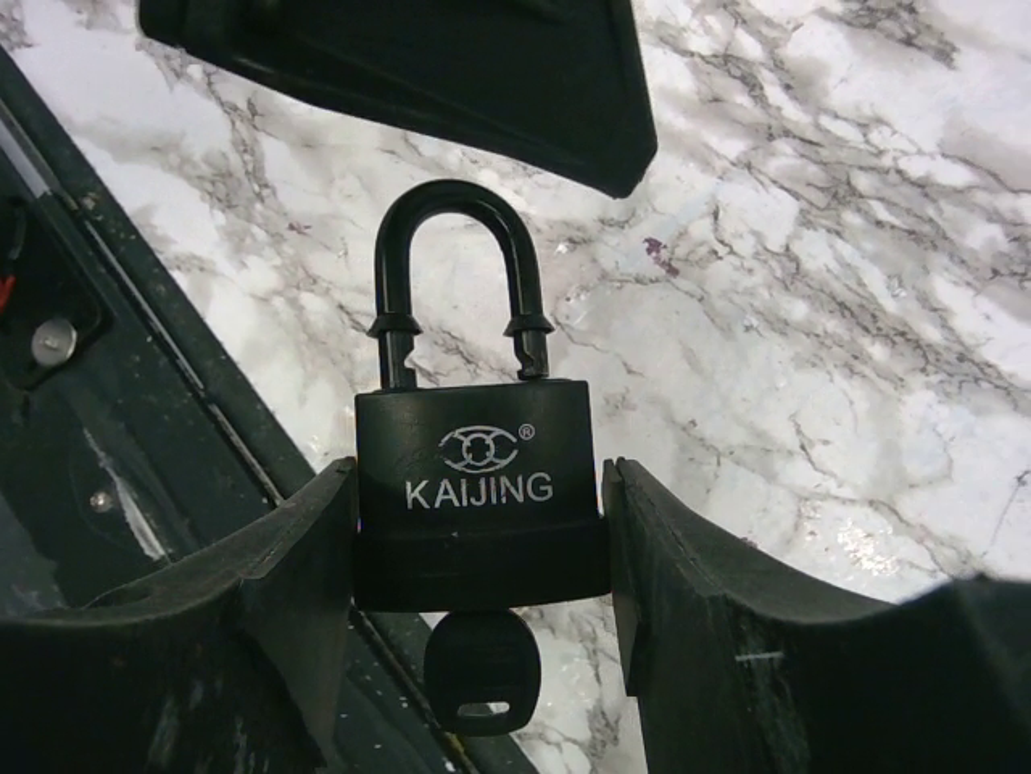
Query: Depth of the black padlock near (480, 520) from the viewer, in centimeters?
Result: The depth is 13.2 centimeters.
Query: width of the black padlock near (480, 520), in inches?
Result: 2.0 inches
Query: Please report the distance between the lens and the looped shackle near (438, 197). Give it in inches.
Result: 6.1 inches or so.
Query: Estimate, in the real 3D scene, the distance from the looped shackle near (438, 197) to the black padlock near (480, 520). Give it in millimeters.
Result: Around 79 millimeters.
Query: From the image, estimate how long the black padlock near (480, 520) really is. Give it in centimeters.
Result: 10.0 centimeters, roughly.
